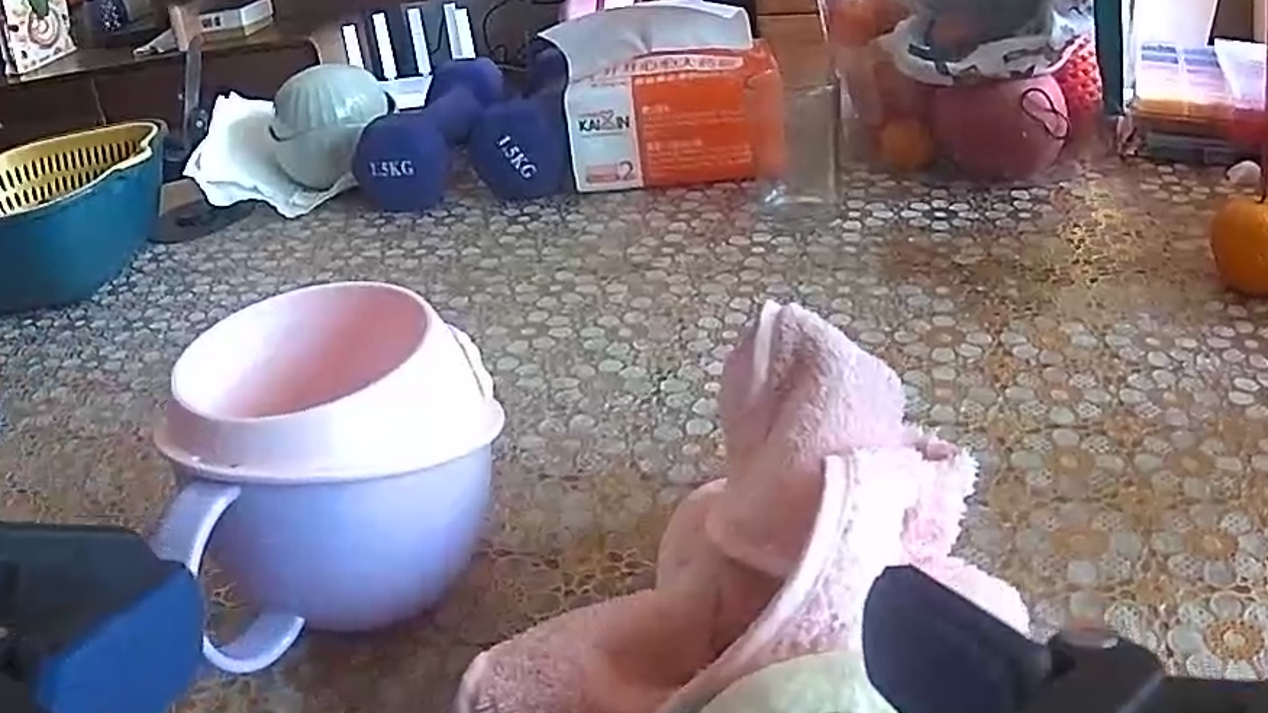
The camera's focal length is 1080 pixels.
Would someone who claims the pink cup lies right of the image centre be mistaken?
yes
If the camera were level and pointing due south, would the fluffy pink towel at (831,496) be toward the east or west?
west
